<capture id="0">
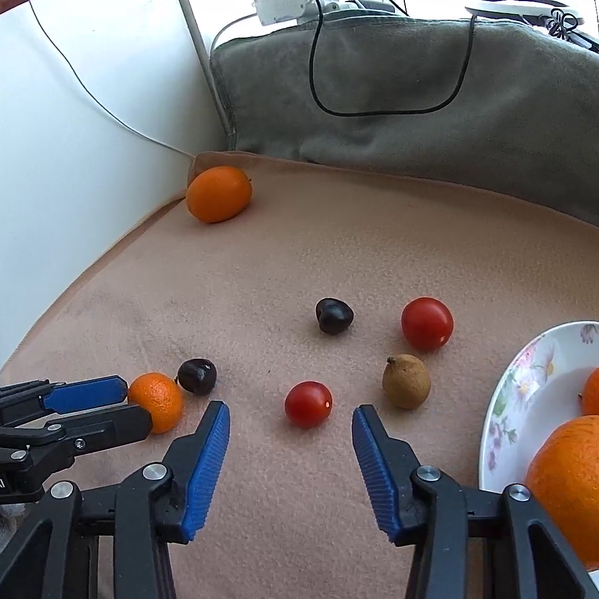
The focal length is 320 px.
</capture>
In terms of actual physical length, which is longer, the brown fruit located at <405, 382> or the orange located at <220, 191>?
the orange
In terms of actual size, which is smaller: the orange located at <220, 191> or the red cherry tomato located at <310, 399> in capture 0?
the red cherry tomato
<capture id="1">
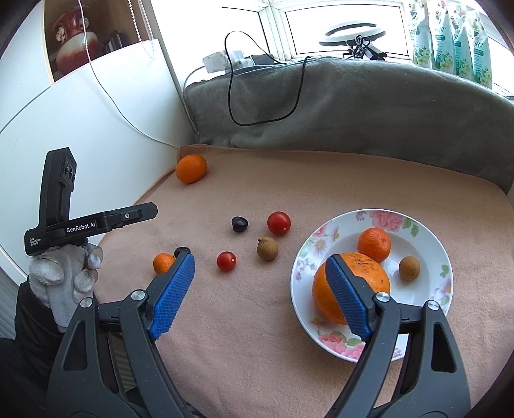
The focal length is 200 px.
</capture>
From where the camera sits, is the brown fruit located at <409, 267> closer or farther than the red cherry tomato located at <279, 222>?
closer
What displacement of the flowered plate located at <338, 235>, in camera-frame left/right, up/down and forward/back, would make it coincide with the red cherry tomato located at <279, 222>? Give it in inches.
3 inches to the left, 1 inch up, 2 inches forward
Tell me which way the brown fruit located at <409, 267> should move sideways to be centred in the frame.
left
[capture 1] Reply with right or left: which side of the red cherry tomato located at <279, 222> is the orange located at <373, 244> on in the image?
right
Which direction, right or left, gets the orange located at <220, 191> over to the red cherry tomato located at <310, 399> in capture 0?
right
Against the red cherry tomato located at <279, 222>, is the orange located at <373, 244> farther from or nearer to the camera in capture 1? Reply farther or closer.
closer
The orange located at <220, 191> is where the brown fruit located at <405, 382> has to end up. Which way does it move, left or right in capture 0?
left
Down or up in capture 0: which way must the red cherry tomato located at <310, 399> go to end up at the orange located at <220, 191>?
up
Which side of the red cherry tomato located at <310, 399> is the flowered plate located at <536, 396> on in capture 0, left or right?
right
